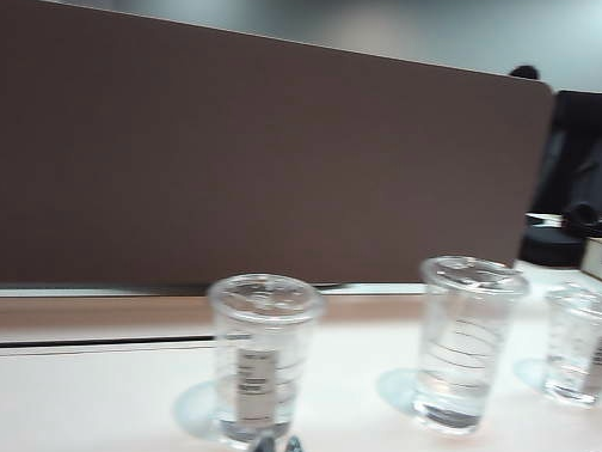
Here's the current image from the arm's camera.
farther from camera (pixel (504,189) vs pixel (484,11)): pixel (484,11)
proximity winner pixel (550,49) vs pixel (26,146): pixel (26,146)
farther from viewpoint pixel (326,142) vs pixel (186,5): pixel (186,5)
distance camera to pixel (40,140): 638 millimeters
